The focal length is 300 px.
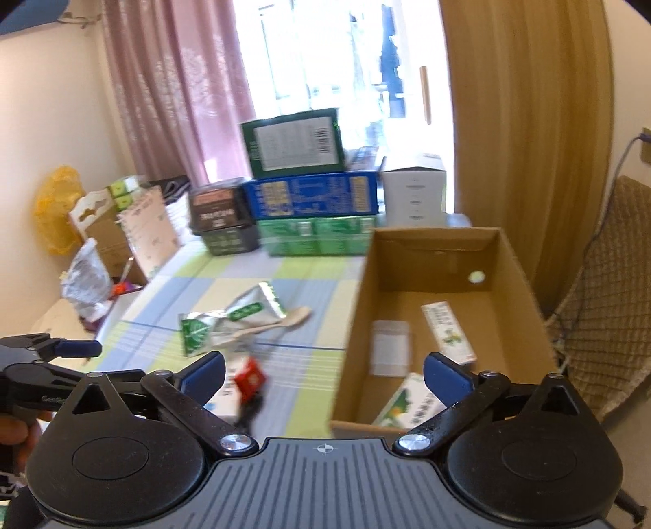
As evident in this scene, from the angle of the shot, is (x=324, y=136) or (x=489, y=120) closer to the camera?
(x=324, y=136)

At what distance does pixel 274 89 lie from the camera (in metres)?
1.477

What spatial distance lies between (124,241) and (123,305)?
325 millimetres

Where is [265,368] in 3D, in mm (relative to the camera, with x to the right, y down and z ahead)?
(-91, 132, 455)

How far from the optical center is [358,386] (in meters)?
0.362

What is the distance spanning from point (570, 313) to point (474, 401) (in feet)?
3.051

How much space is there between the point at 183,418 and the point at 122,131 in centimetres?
233.4

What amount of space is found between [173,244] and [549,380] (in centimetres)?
171.6

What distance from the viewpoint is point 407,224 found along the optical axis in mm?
598

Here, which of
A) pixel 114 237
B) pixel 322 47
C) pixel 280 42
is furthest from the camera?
pixel 322 47

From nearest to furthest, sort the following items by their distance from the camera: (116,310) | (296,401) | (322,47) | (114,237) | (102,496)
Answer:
(102,496)
(296,401)
(116,310)
(114,237)
(322,47)

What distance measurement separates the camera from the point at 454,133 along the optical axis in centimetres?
61.3

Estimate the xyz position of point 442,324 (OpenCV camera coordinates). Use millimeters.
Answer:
(177, 62, 426)

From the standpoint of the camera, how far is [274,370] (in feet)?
1.478

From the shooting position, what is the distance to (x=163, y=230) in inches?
56.51

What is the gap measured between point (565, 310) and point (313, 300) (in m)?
0.774

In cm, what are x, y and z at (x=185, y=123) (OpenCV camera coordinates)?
(-79.2, -91.1, 145.0)

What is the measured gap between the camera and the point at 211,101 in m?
1.398

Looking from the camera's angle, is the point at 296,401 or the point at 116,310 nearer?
the point at 296,401

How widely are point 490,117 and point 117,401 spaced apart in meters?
0.795

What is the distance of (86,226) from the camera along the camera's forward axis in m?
1.204

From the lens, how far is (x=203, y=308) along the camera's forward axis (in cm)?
59.9

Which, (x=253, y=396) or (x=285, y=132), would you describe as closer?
(x=253, y=396)
